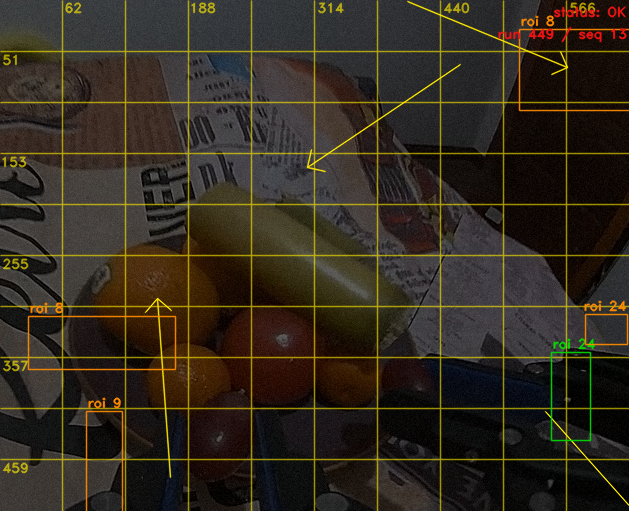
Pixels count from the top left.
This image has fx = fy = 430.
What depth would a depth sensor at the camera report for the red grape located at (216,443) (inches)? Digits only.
4.1

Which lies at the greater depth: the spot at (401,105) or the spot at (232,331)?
spot at (401,105)

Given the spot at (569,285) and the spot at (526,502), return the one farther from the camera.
spot at (569,285)

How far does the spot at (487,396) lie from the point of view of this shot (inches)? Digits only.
5.6

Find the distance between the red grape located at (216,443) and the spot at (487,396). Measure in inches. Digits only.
3.8

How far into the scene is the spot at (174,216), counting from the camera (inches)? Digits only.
12.4

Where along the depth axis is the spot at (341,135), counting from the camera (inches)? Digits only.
16.9

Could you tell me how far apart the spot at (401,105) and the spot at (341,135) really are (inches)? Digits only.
57.9

